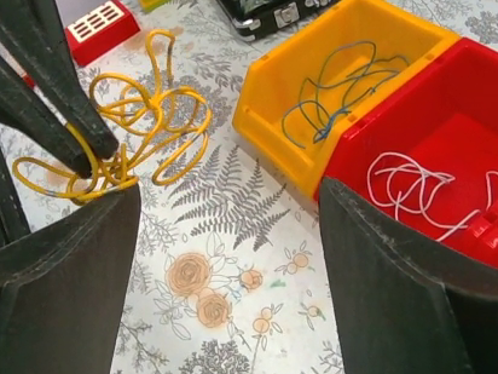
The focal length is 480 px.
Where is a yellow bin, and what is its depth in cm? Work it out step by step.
Pixel: (362, 17)
Edges: (262, 152), (395, 7)
Size in pixels = sqrt((395 - 262)^2 + (152 - 7)^2) = 197 px
Actual size ≈ 18.2 cm
Distance = focal length * actual size / size in pixels = 480 * 18.2 / 197 = 44.3 cm
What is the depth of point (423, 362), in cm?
6.8
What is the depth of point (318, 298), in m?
0.37
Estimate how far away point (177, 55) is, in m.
0.61
